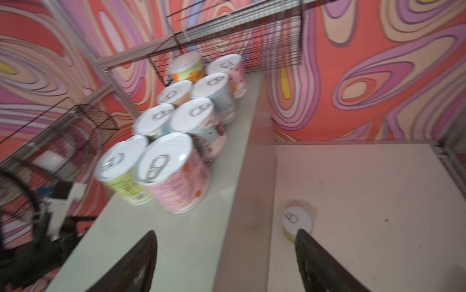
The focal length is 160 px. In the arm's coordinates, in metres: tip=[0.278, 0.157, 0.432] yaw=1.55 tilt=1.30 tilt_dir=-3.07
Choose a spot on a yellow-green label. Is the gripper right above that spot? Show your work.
Yellow-green label: at (123, 185)
Where the gripper would land: below the image
Error right in the image ≈ -0.142 m
Error up in the image ≈ 0.086 m
Image right, in the arm's axes = (cos(yaw), sin(yaw)) = (cos(1.55), sin(1.55)) = (0.021, 1.000)
Image up, in the arm's axes = (-sin(yaw), cos(yaw)) = (-1.000, 0.021)
Move = error right * image right + error up * image up = -0.142 * (0.021, 1.000) + 0.086 * (-1.000, 0.021) = (-0.089, -0.140) m
New position = tip + move = (0.278, 0.157) + (-0.089, -0.140) = (0.189, 0.017) m
Length of the move = sqrt((-0.089)^2 + (-0.140)^2) = 0.166 m
Lined up (within 0.02 m)? 0.166 >= 0.02, so no
